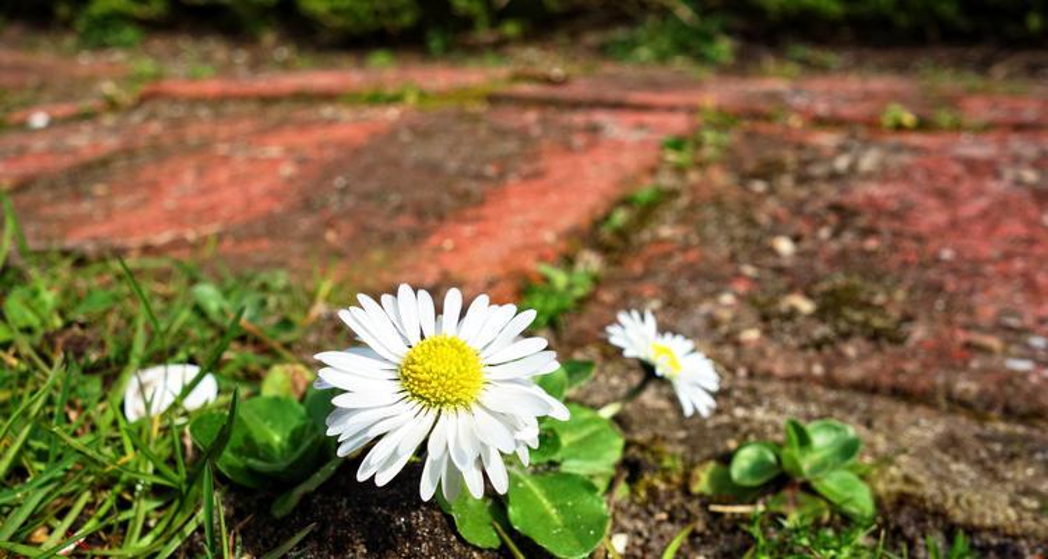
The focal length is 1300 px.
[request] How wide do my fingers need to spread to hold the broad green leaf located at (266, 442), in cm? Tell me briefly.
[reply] The broad green leaf located at (266, 442) measures 1.0 cm across.
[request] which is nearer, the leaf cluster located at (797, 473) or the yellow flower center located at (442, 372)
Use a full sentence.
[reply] For the leaf cluster located at (797, 473) versus the yellow flower center located at (442, 372), closer to the camera is the yellow flower center.
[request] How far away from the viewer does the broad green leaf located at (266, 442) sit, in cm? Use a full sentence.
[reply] From the lens, the broad green leaf located at (266, 442) is about 14.6 cm away.
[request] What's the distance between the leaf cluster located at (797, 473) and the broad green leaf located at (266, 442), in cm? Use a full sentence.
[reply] The broad green leaf located at (266, 442) lies at a distance from the leaf cluster located at (797, 473) of about 6.2 cm.
